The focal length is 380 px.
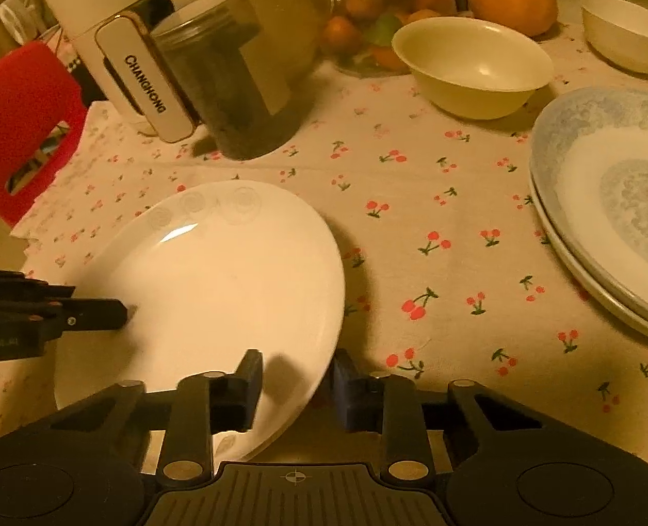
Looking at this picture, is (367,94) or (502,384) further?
(367,94)

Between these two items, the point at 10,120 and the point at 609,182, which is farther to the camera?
the point at 10,120

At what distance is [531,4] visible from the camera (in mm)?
260

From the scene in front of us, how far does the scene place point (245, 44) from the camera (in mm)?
220

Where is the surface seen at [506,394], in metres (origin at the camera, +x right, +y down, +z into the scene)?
(0.078, 0.055, 0.144)

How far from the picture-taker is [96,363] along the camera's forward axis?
0.175 metres

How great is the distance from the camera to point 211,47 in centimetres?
21.0

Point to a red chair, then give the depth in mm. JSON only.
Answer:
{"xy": [6, 126], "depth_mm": 453}

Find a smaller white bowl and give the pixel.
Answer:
(630, 32)

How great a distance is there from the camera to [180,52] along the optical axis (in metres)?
0.211

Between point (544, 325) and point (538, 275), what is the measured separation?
2.7cm

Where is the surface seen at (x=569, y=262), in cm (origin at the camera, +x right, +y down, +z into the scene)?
(10.6, -0.1, 14.1)

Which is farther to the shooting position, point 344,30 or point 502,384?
point 344,30

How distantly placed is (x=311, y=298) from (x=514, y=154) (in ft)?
0.533

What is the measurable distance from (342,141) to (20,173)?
589mm

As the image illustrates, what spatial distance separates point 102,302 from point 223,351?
75 millimetres

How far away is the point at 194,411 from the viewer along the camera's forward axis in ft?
0.245

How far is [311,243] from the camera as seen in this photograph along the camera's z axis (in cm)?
16.9

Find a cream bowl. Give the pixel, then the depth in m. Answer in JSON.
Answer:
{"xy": [471, 59], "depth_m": 0.261}

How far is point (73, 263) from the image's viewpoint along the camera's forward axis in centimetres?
28.0
